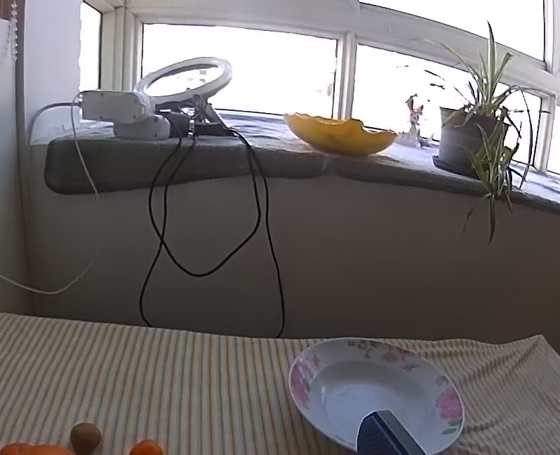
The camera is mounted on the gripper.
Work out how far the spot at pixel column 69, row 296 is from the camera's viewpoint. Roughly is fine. About 64 cm from the camera.
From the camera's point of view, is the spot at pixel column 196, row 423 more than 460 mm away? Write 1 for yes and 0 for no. 0
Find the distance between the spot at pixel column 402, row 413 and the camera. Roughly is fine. Roughly 39 cm from the viewpoint.
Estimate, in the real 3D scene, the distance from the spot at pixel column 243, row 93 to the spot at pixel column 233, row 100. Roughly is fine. 4 cm
